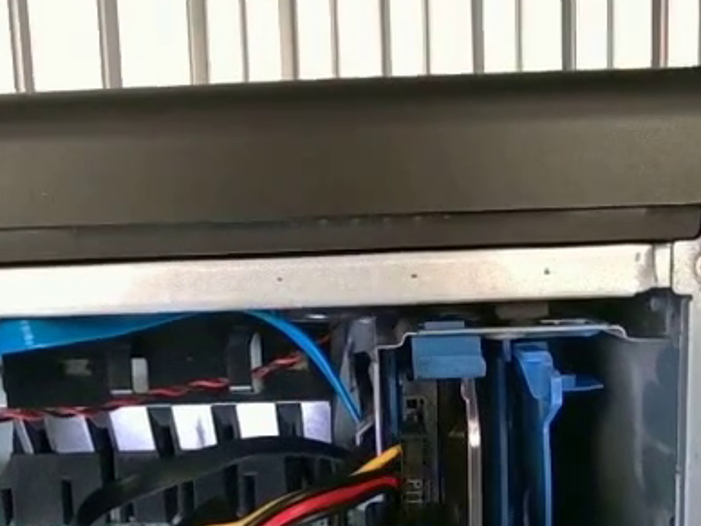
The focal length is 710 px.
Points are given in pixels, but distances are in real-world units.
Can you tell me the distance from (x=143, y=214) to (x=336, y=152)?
0.140ft

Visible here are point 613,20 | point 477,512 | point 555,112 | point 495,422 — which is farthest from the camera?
point 613,20

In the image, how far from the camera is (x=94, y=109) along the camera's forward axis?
0.15 meters

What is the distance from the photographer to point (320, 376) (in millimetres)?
221

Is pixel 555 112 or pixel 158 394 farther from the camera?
pixel 158 394

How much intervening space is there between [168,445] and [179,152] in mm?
117

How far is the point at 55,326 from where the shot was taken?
16.1cm

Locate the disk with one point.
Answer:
[441, 438]

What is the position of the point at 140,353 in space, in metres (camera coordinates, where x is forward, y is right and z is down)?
(0.219, -0.065, 0.028)

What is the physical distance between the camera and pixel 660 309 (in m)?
0.17

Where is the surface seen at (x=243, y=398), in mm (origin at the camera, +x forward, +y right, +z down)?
(222, -34, 43)

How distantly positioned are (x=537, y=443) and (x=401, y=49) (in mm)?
199

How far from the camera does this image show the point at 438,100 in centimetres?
15.2

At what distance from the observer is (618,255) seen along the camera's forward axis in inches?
5.93

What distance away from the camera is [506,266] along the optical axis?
0.15 metres

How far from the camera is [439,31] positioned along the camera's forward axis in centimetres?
32.7

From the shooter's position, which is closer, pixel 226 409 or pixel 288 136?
pixel 288 136

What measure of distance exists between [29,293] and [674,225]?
139mm
